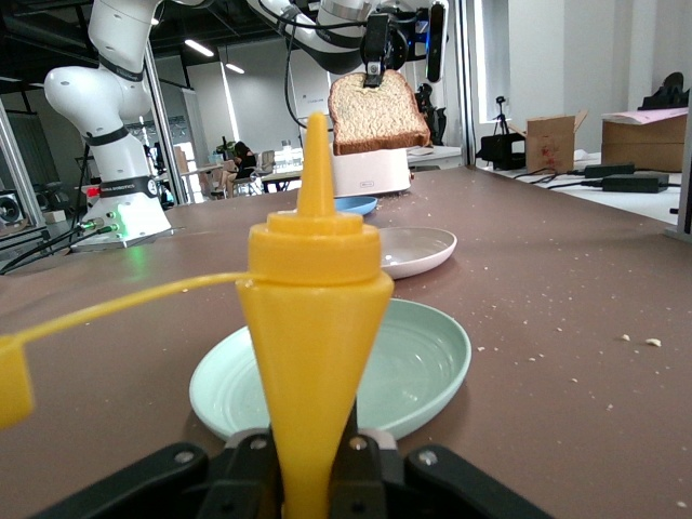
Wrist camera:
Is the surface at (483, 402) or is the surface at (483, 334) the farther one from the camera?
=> The surface at (483, 334)
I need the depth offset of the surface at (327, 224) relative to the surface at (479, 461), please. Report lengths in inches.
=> -4.4 inches
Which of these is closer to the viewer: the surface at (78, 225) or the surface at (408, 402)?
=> The surface at (408, 402)
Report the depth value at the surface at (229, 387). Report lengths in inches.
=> 11.9 inches
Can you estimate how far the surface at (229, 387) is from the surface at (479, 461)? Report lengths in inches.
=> 6.9 inches
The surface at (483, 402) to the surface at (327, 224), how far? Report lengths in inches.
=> 8.2 inches
